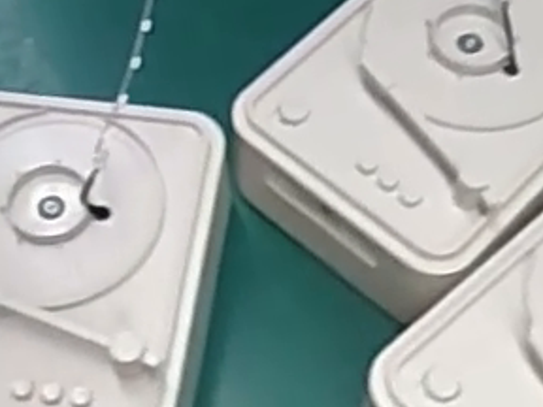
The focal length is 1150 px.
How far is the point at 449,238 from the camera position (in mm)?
371

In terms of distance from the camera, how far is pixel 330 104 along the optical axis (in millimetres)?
391

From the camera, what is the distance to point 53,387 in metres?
0.340

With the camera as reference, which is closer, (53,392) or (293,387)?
(53,392)

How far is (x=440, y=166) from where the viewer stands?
0.372 metres

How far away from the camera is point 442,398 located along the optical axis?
0.341 metres

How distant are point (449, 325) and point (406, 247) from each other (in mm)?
31

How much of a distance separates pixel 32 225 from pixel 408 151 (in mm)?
124

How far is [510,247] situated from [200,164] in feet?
0.337

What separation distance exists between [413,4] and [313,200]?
0.274ft

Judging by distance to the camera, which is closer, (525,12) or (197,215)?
(197,215)

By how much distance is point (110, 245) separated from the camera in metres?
0.371

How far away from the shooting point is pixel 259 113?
389mm

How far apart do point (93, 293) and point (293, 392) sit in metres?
0.087

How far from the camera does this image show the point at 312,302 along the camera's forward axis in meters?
0.413

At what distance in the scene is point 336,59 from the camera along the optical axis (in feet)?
1.299

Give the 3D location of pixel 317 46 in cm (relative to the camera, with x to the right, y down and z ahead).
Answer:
(1.6, -5.5, 40.2)

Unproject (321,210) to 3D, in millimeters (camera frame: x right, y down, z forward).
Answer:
(16, 2, 383)

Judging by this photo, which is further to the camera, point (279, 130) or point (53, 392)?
point (279, 130)

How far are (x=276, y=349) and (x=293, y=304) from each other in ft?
0.057

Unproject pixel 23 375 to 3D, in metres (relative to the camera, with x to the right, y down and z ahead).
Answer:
(-0.074, 0.052, 0.342)
